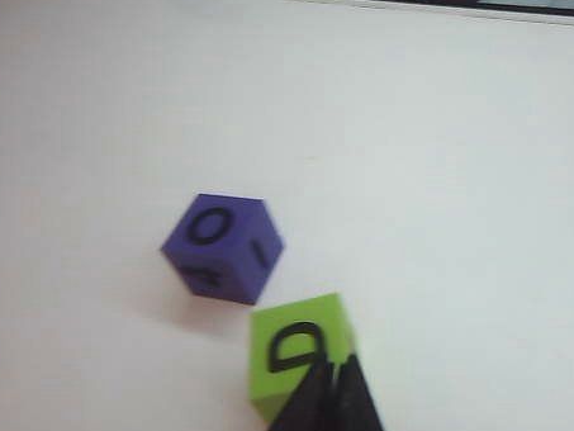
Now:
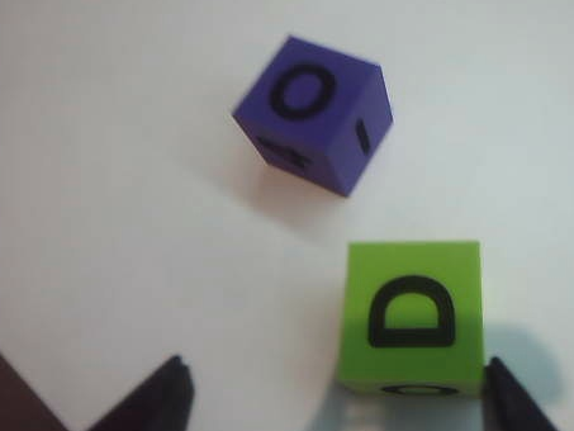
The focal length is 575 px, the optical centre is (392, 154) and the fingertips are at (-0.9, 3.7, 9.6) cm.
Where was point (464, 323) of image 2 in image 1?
[332, 343]
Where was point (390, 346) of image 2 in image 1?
[283, 369]
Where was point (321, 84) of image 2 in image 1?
[223, 217]
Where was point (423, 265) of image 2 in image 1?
[302, 314]
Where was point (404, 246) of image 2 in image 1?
[288, 306]
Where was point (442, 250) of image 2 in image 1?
[314, 302]
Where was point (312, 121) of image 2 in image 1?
[218, 241]
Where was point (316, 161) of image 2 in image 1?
[224, 273]
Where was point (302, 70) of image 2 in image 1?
[209, 212]
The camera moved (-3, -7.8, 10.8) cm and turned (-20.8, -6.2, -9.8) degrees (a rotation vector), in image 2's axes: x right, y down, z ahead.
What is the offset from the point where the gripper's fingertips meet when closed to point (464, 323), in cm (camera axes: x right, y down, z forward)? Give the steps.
Same point in image 1: (332, 343)
Lens distortion: small
With the camera's turn undone = (332, 343) rotated by (20.8, 6.2, 9.8) degrees = (384, 121)
Parallax in y = 121 - 323 = -202 px
Pixels from centre = 121 - 154 = -33 px
Depth = (focal length * move down - pixels from centre * move ahead) / parallax = (575 * (-7.8) - (-33) * 10.8) / (-202) = (-4485 - (-356.4)) / (-202) = -4128.6 / (-202) = 20.4 cm
Right of the camera = (x - centre x) * depth / focal length = (464 - 392) * 20.4 / 575 = 2.6 cm
Down from the camera = (y - centre y) * depth / focal length = (323 - 154) * 20.4 / 575 = 6.0 cm
Offset = (right, down, depth) - fingertips = (2.6, 6.0, 20.4) - (-0.9, 3.7, 9.6) = (3.5, 2.3, 10.8) cm
Would the fingertips close on that exact spot? no
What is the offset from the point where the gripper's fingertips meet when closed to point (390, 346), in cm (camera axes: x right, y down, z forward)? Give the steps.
Same point in image 1: (283, 369)
Lens distortion: small
With the camera's turn undone = (283, 369) rotated by (20.8, 6.2, 9.8) degrees = (336, 136)
Parallax in y = 136 - 346 = -210 px
Pixels from centre = 136 - 154 = -18 px
Depth = (focal length * move down - pixels from centre * move ahead) / parallax = (575 * (-7.8) - (-18) * 10.8) / (-210) = (-4485 - (-194.4)) / (-210) = -4290.6 / (-210) = 20.4 cm
Right of the camera = (x - centre x) * depth / focal length = (390 - 392) * 20.4 / 575 = -0.1 cm
Down from the camera = (y - centre y) * depth / focal length = (346 - 154) * 20.4 / 575 = 6.8 cm
Offset = (right, down, depth) - fingertips = (-0.1, 6.8, 20.4) - (-0.9, 3.7, 9.6) = (0.8, 3.1, 10.8) cm
Would the fingertips close on that exact spot? no
